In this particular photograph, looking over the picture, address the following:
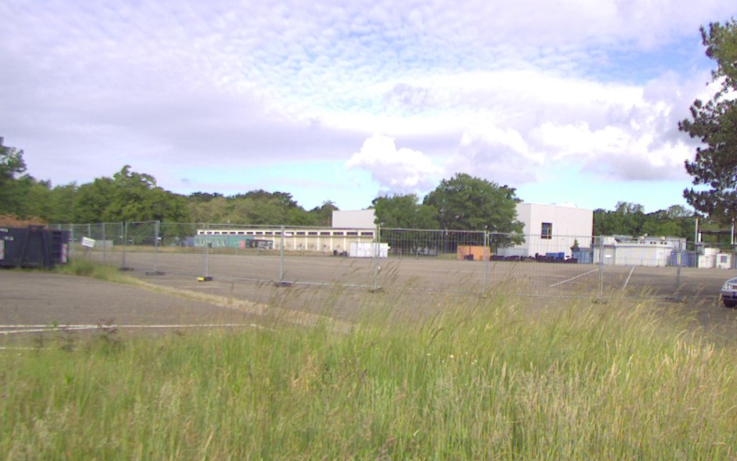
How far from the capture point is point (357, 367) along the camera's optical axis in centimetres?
533

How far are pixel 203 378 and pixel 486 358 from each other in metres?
2.14

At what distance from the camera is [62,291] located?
17966 millimetres

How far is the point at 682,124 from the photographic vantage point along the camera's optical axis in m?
25.7

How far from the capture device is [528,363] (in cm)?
542

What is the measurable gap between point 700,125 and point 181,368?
949 inches

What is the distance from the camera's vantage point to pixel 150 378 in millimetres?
5665

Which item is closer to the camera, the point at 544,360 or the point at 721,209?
the point at 544,360

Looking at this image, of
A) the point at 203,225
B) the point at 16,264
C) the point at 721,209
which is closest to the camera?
the point at 721,209

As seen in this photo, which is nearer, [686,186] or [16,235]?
[686,186]

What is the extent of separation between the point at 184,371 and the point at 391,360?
5.37ft

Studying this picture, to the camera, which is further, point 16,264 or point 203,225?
point 16,264

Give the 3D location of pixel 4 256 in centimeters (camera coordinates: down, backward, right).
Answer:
(101, -2867, -1356)

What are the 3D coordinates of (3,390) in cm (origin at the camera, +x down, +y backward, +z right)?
(93, -449, -215)

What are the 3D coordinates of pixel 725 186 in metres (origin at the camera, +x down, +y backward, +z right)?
(-1.53, -23.79, 12.52)

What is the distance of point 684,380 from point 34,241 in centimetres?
2766

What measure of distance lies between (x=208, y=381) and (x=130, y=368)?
3.11 feet

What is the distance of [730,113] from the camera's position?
23690 millimetres

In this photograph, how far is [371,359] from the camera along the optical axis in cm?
549

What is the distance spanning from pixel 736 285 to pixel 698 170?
336 inches

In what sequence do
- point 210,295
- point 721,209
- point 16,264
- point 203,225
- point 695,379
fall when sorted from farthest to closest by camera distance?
point 16,264 > point 203,225 > point 721,209 > point 210,295 > point 695,379

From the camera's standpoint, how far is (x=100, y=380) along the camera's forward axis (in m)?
5.40

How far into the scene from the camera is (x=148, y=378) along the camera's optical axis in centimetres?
551
